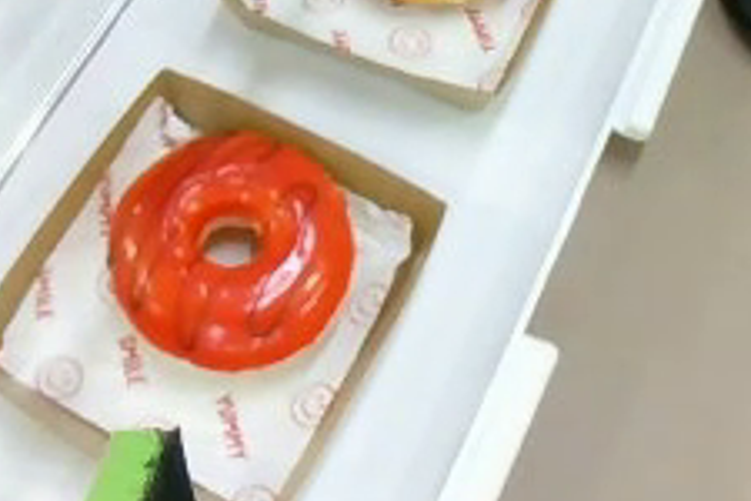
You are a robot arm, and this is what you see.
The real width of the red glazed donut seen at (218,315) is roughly 3.5 inches.
